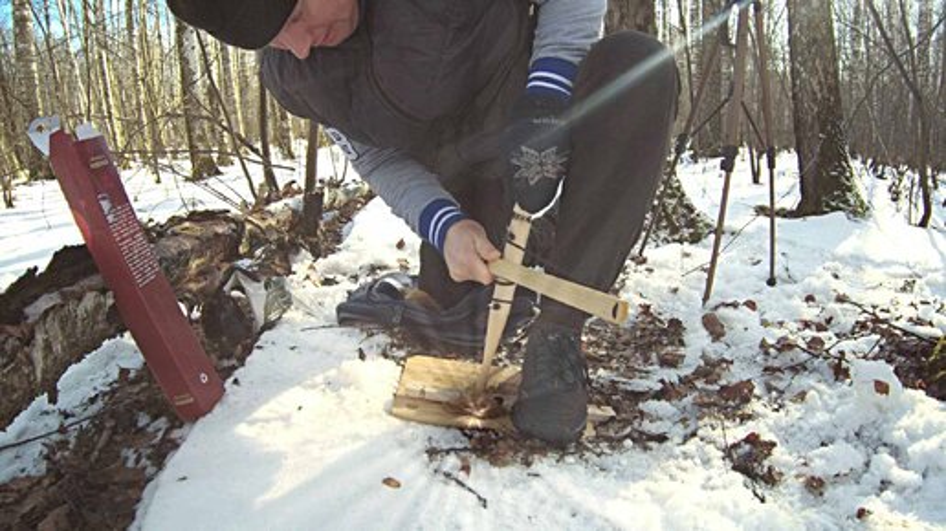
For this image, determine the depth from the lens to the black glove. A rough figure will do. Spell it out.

Four feet.

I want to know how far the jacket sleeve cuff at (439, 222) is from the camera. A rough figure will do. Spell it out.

Five feet.

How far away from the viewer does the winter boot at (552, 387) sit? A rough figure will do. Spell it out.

Four feet.

